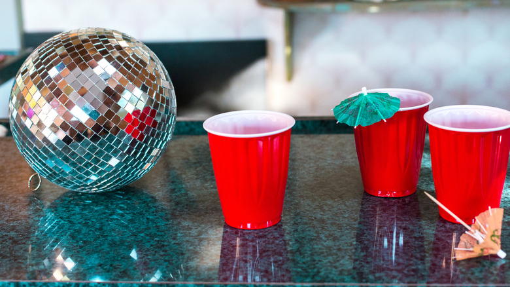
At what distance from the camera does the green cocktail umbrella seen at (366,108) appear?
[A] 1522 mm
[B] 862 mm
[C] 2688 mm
[B]
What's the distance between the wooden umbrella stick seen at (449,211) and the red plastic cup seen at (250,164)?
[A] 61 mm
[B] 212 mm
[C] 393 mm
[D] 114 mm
[B]
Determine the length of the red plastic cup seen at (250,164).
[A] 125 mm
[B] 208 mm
[A]
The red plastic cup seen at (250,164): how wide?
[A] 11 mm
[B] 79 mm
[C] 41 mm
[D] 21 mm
[B]
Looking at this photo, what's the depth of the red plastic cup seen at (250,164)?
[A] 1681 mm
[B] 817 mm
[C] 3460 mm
[B]
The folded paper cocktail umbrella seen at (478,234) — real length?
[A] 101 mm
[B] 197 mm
[A]
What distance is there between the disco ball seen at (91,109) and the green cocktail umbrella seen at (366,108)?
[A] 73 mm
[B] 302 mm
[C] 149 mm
[B]
